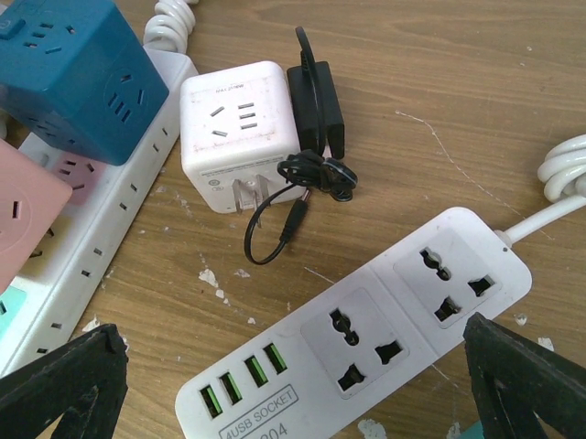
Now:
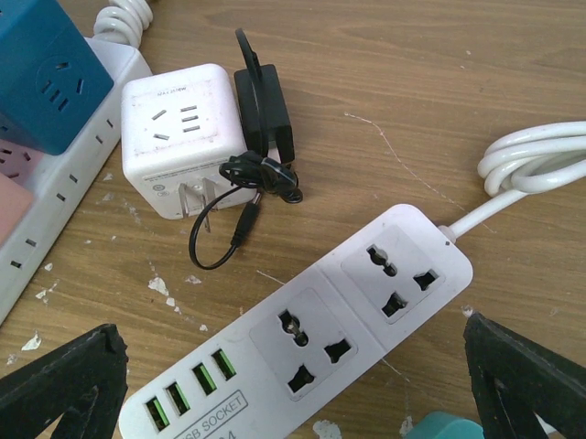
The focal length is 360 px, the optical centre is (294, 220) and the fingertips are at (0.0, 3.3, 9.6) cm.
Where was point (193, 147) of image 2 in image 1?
[251, 144]
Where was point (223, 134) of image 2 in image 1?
[280, 132]
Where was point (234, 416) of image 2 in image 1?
[285, 409]
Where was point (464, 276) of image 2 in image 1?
[523, 284]
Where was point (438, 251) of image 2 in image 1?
[494, 257]
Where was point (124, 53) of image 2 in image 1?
[176, 61]
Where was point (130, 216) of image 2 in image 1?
[182, 208]
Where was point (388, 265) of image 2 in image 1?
[441, 269]
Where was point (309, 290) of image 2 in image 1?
[360, 290]
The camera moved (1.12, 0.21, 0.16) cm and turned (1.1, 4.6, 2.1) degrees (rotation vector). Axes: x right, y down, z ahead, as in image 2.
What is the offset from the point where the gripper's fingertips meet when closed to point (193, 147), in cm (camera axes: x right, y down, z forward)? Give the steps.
Match in image 1: (251, 144)
Lens distortion: small
Without the rotation = (251, 144) rotated by (-1.1, -4.6, -2.1) degrees = (219, 152)
Disparity in x = 219 − 193 = 26 px
Pixels from centre = 219 − 294 = -75 px
Depth = (focal length × move right − pixels from centre × move ahead) ÷ disparity = (360 × 1.12 − (-75) × 0.16) ÷ 26 = (403.2 − (-12)) ÷ 26 = 415.2 ÷ 26 = 16.0 cm
Right of the camera = (x − centre x) × depth ÷ focal length = (193 − 294) × 16.0 ÷ 360 = -4.5 cm
Down from the camera = (y − centre y) × depth ÷ focal length = (147 − 220) × 16.0 ÷ 360 = -3.2 cm
From the fingertips = (right, down, depth) − fingertips = (-4.5, -3.2, 16.0) − (0.0, 3.3, 9.6) = (-4.5, -6.5, 6.4) cm
If I closed now, would that point be between the fingertips? no
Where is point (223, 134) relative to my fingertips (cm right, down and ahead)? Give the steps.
Match in image 1: (280, 132)
Lens distortion: small
Without the rotation = (280, 132) rotated by (-1.1, -4.6, -2.1) degrees = (248, 140)
Disparity in x = 248 − 223 = 25 px
Pixels from centre = 248 − 294 = -46 px
Depth = (focal length × move right − pixels from centre × move ahead) ÷ disparity = (360 × 1.12 − (-46) × 0.16) ÷ 25 = (403.2 − (-7.36)) ÷ 25 = 410.56 ÷ 25 = 16.4 cm
Right of the camera = (x − centre x) × depth ÷ focal length = (223 − 294) × 16.4 ÷ 360 = -3.2 cm
Down from the camera = (y − centre y) × depth ÷ focal length = (134 − 220) × 16.4 ÷ 360 = -3.9 cm
From the fingertips = (right, down, depth) − fingertips = (-3.2, -3.9, 16.4) − (0.0, 3.3, 9.6) = (-3.2, -7.2, 6.8) cm
If I closed now, would that point be between the fingertips? no
